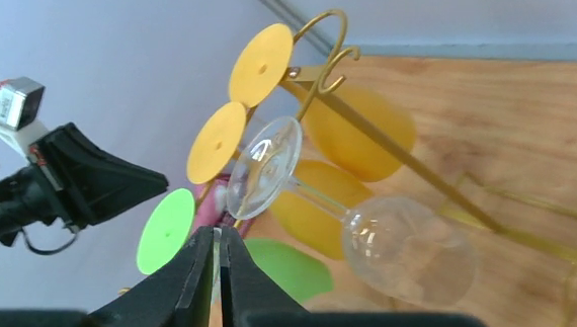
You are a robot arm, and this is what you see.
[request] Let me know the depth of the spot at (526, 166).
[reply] 20.9 inches.
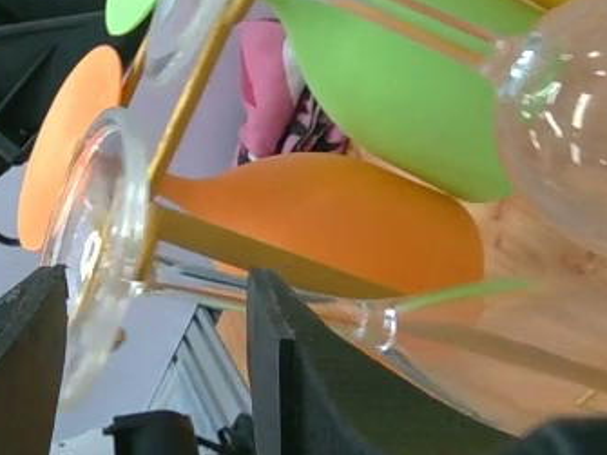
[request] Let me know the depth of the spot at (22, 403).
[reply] 4.0 inches.
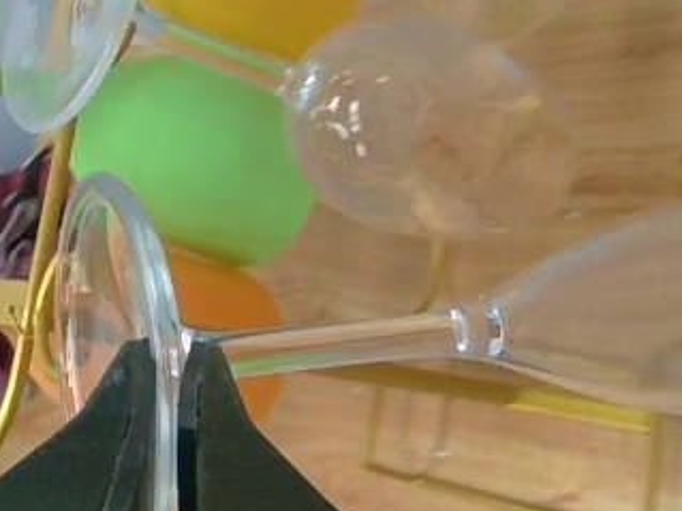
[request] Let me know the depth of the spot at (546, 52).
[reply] 21.3 inches.
